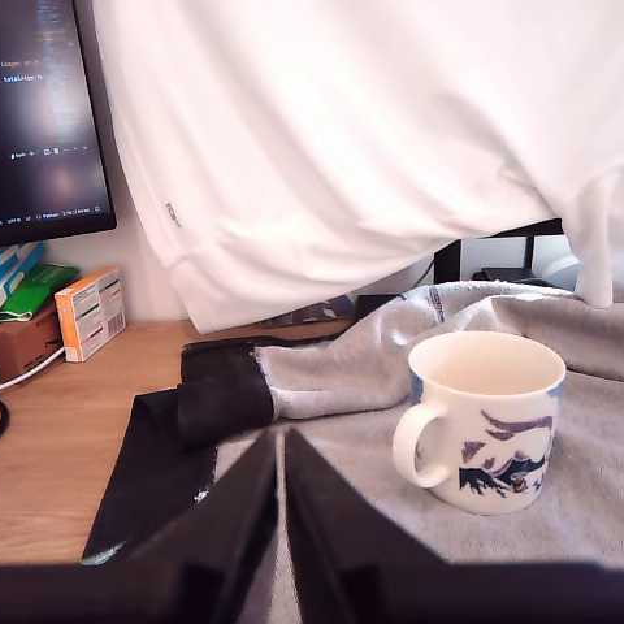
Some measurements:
Give the depth of the cup relative to the camera. I need it in m. Just the number. 0.302
Before I pick it up, is the cup wider than 0.05 metres? Yes.
